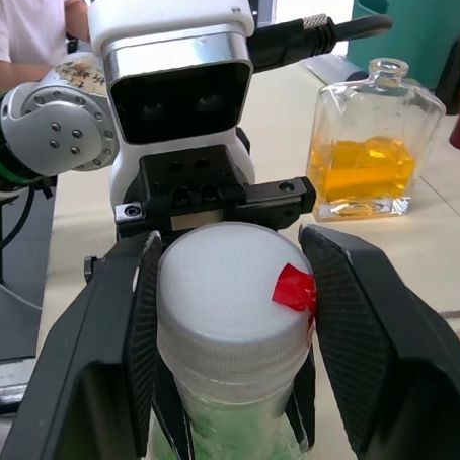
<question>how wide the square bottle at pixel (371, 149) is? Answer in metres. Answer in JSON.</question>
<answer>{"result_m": 0.098}</answer>
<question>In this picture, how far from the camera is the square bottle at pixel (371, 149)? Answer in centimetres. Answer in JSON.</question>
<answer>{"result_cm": 33.6}</answer>
